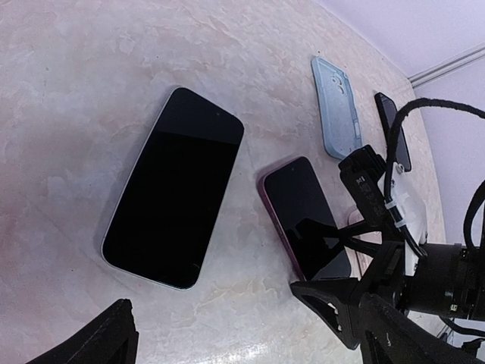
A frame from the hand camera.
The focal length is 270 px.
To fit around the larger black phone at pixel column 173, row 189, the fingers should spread 0.07 meters.
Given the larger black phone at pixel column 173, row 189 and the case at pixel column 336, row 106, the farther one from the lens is the case.
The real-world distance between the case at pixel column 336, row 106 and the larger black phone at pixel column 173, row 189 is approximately 0.26 meters.
